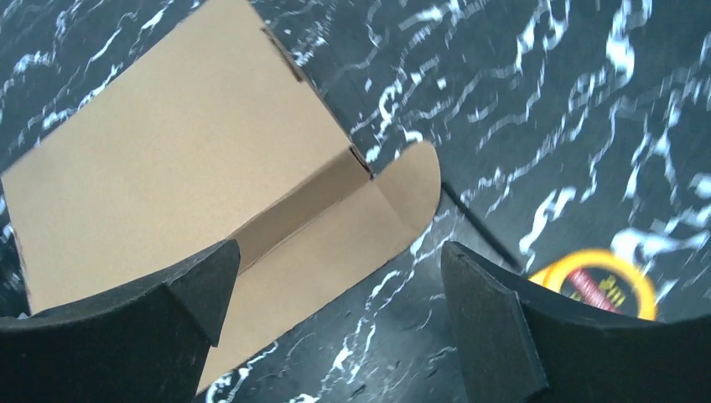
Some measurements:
1. Stitching this image onto the left end of a panorama, would the orange tape measure sit nearer the stitch line than the far edge?
yes
2. If the left and right halves of the photo were swapped, would the orange tape measure end up in the right half?
no
